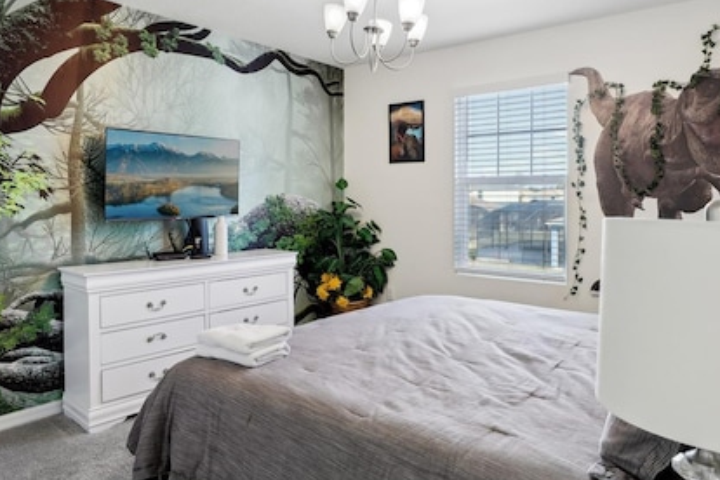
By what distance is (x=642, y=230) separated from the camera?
0.71 meters

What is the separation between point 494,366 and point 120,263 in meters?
2.53

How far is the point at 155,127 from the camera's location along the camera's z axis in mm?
3681

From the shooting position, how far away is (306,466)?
1707 millimetres

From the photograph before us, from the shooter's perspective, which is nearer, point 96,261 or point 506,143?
point 96,261

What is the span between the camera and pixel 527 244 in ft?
13.3

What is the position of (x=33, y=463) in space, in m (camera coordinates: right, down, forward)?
(-1.57, 1.07, 2.69)

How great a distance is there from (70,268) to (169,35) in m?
1.74

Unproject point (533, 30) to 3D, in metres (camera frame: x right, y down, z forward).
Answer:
(1.31, -1.59, 3.85)

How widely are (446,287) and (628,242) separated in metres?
3.80

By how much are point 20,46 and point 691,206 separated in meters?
4.18

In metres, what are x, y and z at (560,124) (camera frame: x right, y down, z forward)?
(1.49, -0.86, 3.82)

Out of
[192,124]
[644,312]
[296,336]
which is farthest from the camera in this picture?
[192,124]

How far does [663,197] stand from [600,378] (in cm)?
310

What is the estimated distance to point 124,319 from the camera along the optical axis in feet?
10.4

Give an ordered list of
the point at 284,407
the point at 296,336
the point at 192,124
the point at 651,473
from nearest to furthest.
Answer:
1. the point at 651,473
2. the point at 284,407
3. the point at 296,336
4. the point at 192,124

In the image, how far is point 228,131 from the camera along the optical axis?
4110 mm

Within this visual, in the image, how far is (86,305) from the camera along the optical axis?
303cm

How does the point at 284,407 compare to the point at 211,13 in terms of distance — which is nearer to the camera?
the point at 284,407

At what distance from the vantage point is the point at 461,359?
2.23 m

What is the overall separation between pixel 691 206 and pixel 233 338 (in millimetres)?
2900

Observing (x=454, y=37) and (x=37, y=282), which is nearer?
(x=37, y=282)

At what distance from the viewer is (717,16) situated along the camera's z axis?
3117 millimetres
